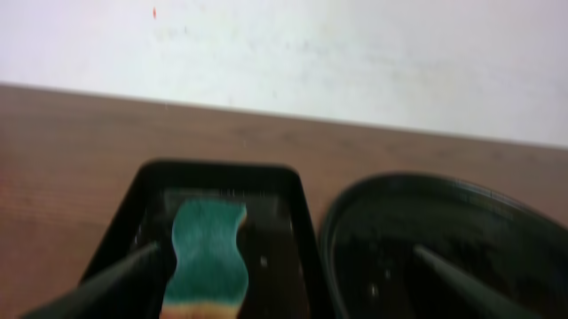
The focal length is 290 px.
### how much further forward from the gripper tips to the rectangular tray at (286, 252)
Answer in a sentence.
The fingertips would come level with the rectangular tray at (286, 252) after a forward move of 158mm.

